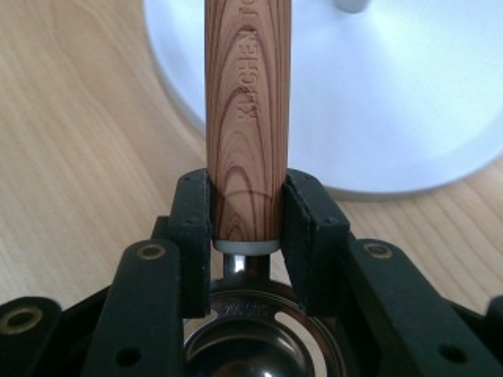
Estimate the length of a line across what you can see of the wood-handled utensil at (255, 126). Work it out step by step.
Physical size ~ 2.1 cm
Edges: (206, 126), (286, 126)
Size in the image = 286 - 206 = 80 px
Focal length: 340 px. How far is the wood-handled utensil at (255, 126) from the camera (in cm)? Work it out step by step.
Distance = focal length * physical size / size in the image = 340 * 2.1 / 80 = 8.9 cm
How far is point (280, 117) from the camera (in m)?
0.09
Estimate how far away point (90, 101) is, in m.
0.16
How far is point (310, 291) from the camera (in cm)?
7.8
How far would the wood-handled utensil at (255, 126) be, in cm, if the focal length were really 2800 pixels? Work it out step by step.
Distance = focal length * physical size / size in the image = 2800 * 2.1 / 80 = 73.5 cm
